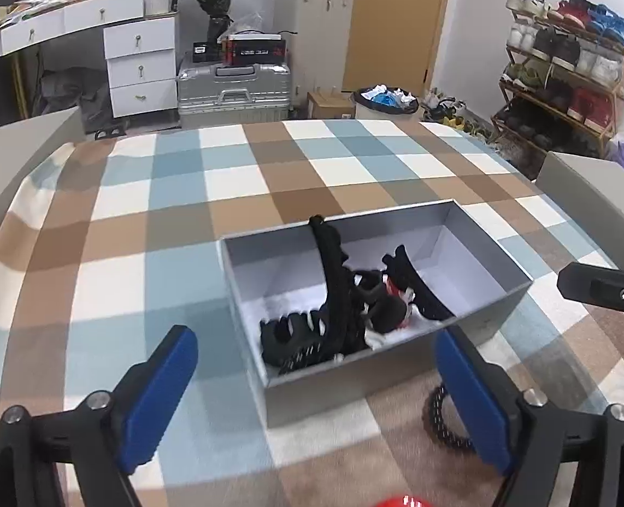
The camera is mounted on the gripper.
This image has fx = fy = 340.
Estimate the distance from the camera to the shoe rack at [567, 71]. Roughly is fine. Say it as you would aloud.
Ninety-nine centimetres.

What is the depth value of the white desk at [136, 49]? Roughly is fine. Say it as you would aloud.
One hundred seventeen centimetres.

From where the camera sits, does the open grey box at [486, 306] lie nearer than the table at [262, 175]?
Yes.

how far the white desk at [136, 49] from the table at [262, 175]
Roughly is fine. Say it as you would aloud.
One hundred thirty-seven centimetres.

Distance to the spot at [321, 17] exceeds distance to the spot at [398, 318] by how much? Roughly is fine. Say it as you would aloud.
One hundred seven centimetres.

